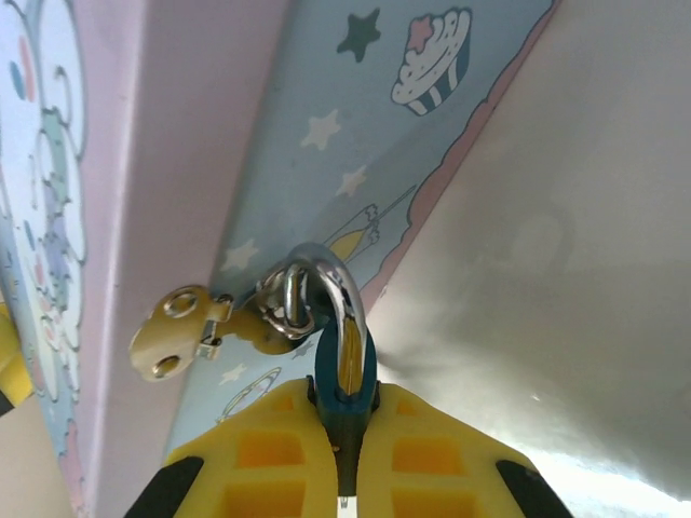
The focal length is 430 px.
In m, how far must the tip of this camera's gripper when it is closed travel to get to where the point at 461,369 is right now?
0.03

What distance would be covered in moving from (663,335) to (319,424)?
0.208ft

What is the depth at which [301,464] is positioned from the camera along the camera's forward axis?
6.2 centimetres

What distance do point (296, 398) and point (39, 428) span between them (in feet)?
2.45

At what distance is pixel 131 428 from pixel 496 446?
75 mm

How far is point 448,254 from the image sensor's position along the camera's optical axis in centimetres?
10.6

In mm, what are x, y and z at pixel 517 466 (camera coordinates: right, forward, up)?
(25, 61, -30)

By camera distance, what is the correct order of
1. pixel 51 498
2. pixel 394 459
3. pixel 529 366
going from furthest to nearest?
pixel 51 498
pixel 529 366
pixel 394 459

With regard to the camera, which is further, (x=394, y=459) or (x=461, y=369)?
(x=461, y=369)

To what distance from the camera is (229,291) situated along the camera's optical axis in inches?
3.15

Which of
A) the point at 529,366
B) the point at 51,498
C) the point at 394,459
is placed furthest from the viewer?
the point at 51,498

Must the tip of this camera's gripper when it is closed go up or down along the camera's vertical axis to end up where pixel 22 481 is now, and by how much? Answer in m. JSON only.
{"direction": "down", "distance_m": 0.292}

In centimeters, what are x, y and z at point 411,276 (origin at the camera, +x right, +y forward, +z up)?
(1.9, 11.7, -0.5)

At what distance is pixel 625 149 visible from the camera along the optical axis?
0.07 meters

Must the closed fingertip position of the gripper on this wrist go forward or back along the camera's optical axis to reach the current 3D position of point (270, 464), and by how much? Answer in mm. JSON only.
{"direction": "back", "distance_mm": 23}

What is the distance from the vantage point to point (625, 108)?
74mm

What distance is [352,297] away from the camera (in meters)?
0.07

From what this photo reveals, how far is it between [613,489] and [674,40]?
8.5 cm

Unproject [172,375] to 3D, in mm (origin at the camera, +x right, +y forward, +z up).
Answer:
(-35, 85, -23)

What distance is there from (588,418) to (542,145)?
57 mm

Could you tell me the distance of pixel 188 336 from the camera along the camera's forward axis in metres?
0.08

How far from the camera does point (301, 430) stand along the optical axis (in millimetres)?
72

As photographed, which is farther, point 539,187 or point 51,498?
point 51,498

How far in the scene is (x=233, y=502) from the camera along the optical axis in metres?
0.06

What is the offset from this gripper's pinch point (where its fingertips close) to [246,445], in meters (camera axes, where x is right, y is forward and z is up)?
(-0.017, -0.025, 0.003)
